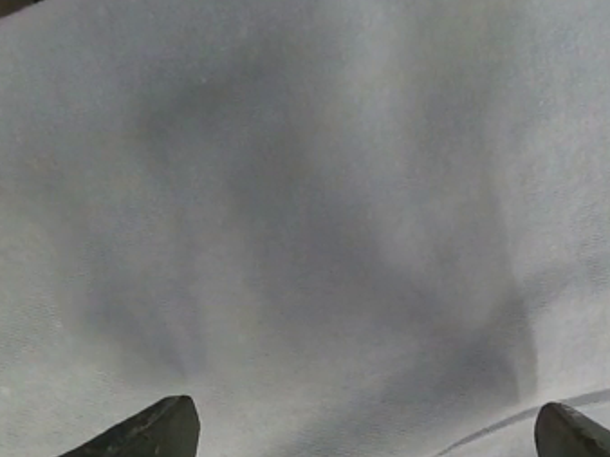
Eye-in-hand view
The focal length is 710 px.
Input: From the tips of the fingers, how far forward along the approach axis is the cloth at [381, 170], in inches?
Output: 1.3 in
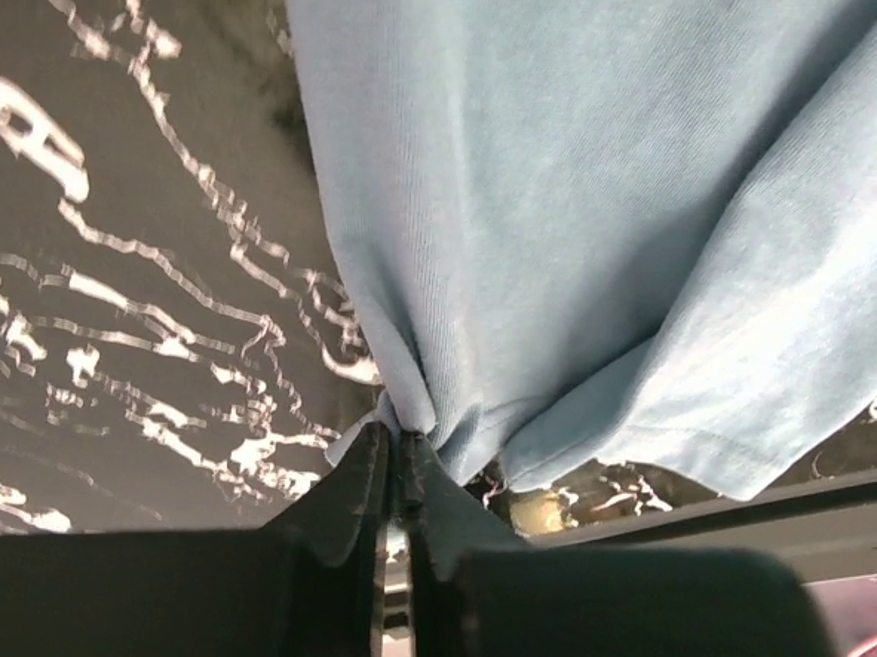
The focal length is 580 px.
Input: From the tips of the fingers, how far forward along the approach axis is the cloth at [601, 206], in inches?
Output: 1.7 in
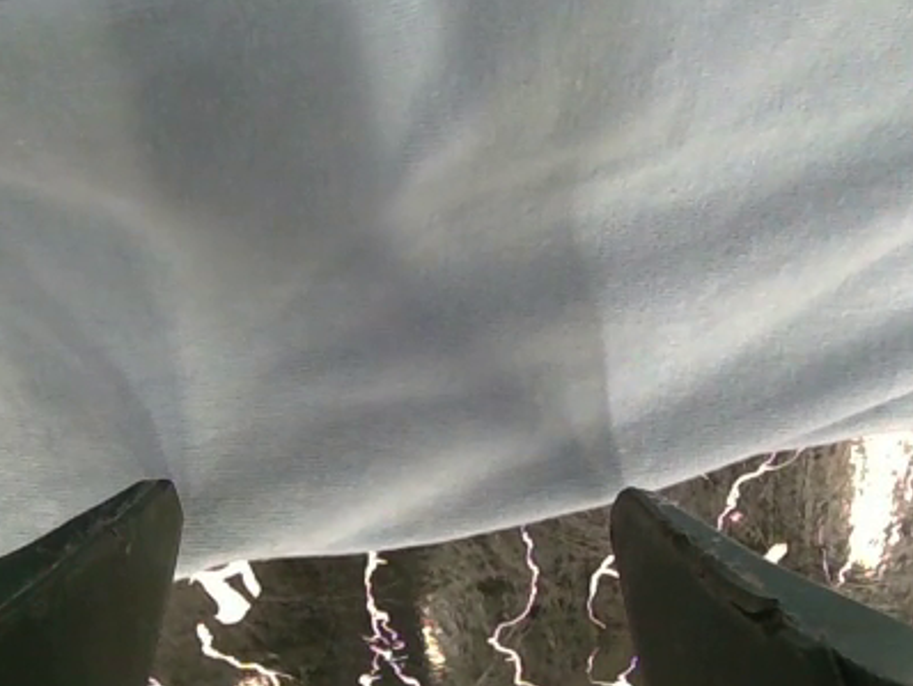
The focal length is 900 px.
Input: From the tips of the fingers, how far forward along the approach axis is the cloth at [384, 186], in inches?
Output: 0.8 in
